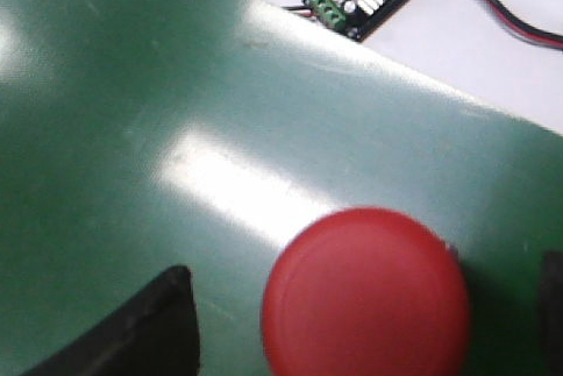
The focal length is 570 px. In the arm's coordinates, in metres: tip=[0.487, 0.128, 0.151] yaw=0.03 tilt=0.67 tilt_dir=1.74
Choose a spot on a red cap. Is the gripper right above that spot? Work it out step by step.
Red cap: pixel (366, 318)
Spot straight below the gripper: (374, 304)
Gap right in the image ~ 0.000 m
Gap up in the image ~ -0.003 m
Image right, in the arm's axes = (cos(yaw), sin(yaw)) = (cos(0.03), sin(0.03)) = (1.000, 0.030)
Image up, in the arm's axes = (-sin(yaw), cos(yaw)) = (-0.030, 1.000)
Move = gap right * image right + gap up * image up = 0.000 * (1.000, 0.030) + (-0.003) * (-0.030, 1.000) = (0.000, -0.003) m
Target = tip + move = (0.487, 0.128) + (0.000, -0.003) = (0.487, 0.125) m
Length of the move = sqrt(0.000**2 + (-0.003)**2) = 0.003 m
Lined up (within 0.02 m)? 0.003 < 0.02, so yes
